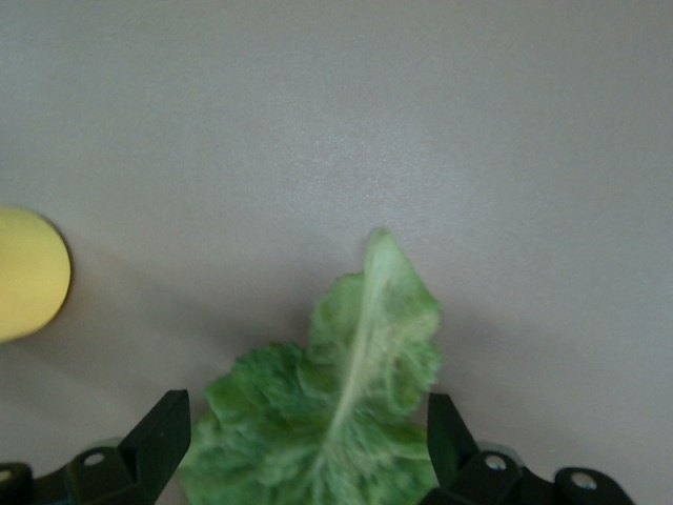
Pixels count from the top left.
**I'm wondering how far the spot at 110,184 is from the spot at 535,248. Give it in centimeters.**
20.5

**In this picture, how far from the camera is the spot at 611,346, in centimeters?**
18.5

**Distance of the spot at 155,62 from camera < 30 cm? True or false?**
true

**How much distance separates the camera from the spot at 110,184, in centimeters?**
19.8

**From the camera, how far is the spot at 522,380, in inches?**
7.4

